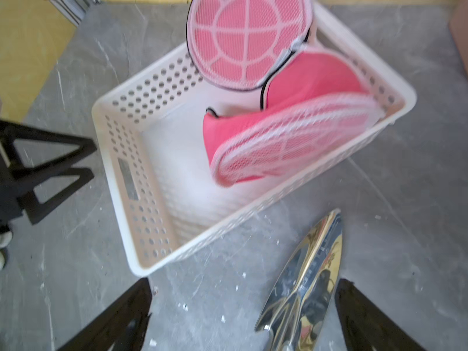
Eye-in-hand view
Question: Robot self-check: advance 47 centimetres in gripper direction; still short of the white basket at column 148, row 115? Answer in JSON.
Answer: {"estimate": false}

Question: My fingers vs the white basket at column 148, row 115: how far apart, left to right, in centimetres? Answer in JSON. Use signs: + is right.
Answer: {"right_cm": -16.6}

